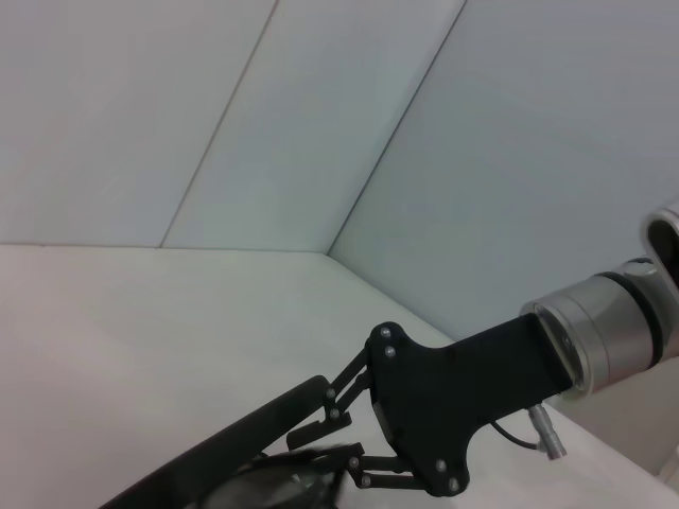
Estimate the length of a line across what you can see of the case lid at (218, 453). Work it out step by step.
Physical size ≈ 1.6 cm
Edge pixels: (209, 438), (231, 473)
Size in pixels = √((231 - 209)² + (473 - 438)²) = 41 px
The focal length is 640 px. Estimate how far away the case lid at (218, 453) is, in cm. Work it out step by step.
Distance = focal length · physical size / size in pixels = 640 · 1.6 / 41 = 25.0 cm
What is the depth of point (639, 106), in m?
0.835
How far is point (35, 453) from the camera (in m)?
0.328
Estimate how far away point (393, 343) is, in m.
0.339
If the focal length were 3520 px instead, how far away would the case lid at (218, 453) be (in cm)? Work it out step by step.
Distance = focal length · physical size / size in pixels = 3520 · 1.6 / 41 = 137.4 cm
